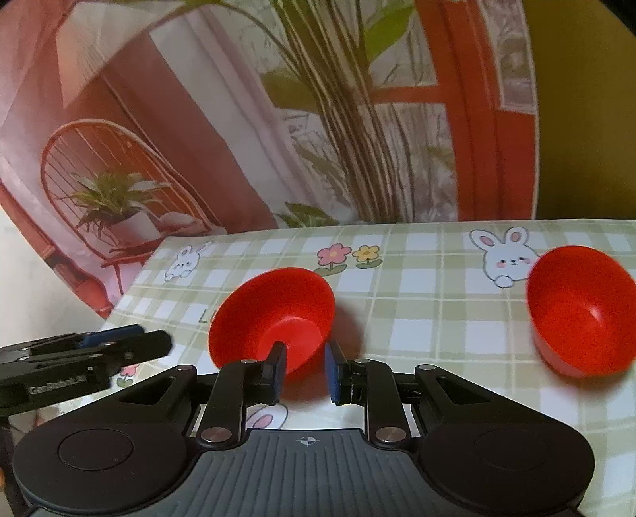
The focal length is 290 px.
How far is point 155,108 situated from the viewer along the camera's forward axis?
0.322m

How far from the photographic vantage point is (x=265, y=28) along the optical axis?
224mm

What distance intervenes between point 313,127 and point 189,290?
27.5cm

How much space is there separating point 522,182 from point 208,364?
16.18 inches

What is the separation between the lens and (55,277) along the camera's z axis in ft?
2.775

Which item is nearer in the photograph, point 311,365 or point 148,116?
point 311,365

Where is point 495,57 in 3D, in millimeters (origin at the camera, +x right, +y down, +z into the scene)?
(183, -212, 178)

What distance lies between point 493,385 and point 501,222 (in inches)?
8.00

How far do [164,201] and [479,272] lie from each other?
19.70 inches

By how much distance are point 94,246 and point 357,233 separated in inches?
26.08

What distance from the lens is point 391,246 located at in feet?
1.071

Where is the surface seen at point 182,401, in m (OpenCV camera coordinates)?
(-0.032, 0.032, 0.070)

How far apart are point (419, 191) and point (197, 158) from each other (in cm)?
31.3

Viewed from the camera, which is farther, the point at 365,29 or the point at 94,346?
the point at 365,29

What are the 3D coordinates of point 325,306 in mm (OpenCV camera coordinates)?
(19, 23, 255)

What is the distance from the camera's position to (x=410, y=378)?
3.38 inches

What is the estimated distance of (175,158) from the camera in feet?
1.307

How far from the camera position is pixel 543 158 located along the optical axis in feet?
0.756

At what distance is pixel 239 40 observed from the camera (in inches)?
9.38

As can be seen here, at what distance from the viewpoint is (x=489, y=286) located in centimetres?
24.1

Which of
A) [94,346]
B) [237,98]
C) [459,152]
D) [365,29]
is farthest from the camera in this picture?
[237,98]

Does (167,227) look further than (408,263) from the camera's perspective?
Yes

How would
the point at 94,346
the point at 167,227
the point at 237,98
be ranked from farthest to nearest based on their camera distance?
the point at 167,227
the point at 237,98
the point at 94,346
